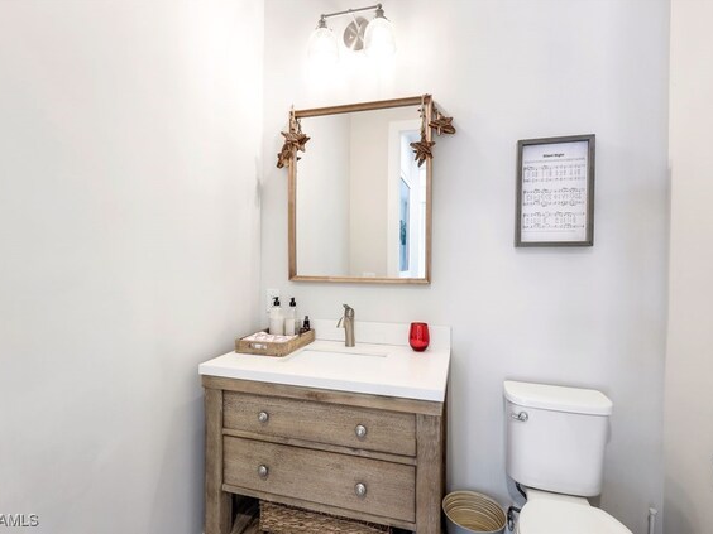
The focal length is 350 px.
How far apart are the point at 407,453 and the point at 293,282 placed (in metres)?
0.99

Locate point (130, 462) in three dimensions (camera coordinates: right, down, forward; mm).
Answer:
(-727, 631, 1133)

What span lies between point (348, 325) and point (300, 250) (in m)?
0.46

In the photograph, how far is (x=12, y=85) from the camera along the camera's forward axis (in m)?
0.81

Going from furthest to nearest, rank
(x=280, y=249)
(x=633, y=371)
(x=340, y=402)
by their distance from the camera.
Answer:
(x=280, y=249) → (x=633, y=371) → (x=340, y=402)

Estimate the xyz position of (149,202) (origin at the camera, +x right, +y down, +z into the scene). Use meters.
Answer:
(-0.70, -0.22, 1.18)

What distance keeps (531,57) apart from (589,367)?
1.34 metres

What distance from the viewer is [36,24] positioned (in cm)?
85

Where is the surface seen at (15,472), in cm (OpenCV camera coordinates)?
(-81, 49, 84)

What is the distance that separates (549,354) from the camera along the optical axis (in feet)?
4.92

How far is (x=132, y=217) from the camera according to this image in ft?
3.67

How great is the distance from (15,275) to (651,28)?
2260mm

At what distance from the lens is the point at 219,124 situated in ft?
5.01

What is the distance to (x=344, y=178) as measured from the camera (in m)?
1.74

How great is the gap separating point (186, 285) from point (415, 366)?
3.06 ft

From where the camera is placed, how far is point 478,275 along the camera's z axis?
1.58 meters

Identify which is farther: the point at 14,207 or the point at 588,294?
the point at 588,294

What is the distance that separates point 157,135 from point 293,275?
0.85 metres

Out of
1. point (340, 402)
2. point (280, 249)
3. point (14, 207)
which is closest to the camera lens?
point (14, 207)

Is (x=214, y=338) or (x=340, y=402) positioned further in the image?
(x=214, y=338)

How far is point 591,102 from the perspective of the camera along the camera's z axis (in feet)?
4.76

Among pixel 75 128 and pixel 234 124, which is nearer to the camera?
pixel 75 128

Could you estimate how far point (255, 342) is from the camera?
58.1 inches
